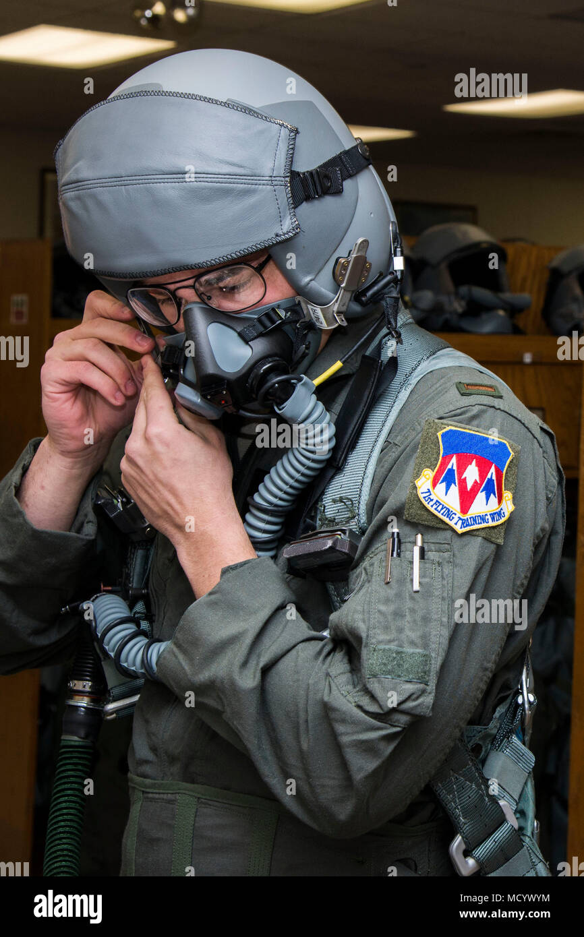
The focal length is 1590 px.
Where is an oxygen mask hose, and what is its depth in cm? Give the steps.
Position in the image: (75, 760)
Opposite edges: (58, 874), (88, 629)
Span in the image = √((88 - 58)² + (874 - 629)²) = 247 px
Real span ≈ 23.0 cm
Depth = focal length × real span / span in the image = 1590 × 23.0 / 247 = 148.1 cm
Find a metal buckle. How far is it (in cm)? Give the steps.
Position in the image: (347, 288)
Opposite edges: (317, 326), (368, 242)
Span in the image = √((368 - 317)² + (326 - 242)²) = 98 px
Real span ≈ 8.1 cm
Depth = focal length × real span / span in the image = 1590 × 8.1 / 98 = 131.4 cm
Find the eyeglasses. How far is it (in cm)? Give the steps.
Position in the image: (206, 288)
Opposite edges: (131, 307), (264, 280)
Span in the image = √((264 - 131)² + (307 - 280)²) = 136 px
Real span ≈ 10.9 cm
Depth = focal length × real span / span in the image = 1590 × 10.9 / 136 = 127.4 cm
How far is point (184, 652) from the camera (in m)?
1.218
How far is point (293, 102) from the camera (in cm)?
129.3
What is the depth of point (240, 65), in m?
1.292
